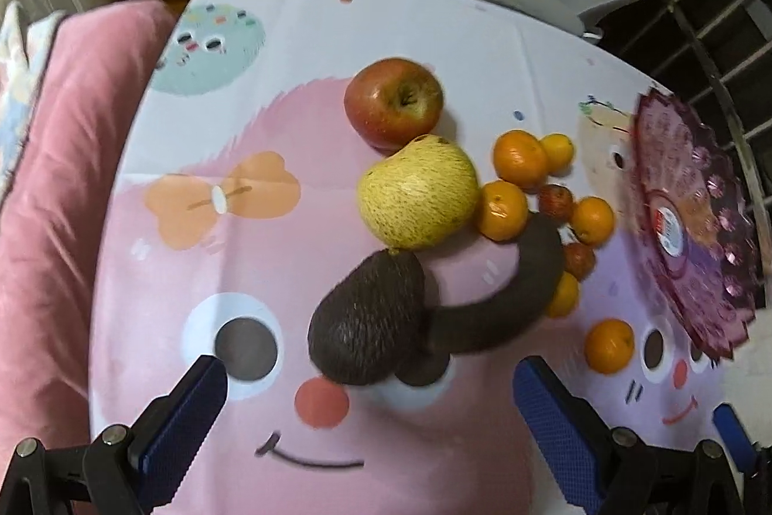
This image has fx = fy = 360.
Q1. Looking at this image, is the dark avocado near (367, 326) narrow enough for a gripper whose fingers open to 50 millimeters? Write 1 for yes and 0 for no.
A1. 0

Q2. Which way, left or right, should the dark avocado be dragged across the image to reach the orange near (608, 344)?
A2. right

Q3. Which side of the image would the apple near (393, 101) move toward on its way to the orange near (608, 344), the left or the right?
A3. right

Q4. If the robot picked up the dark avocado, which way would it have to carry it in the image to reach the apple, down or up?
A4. up

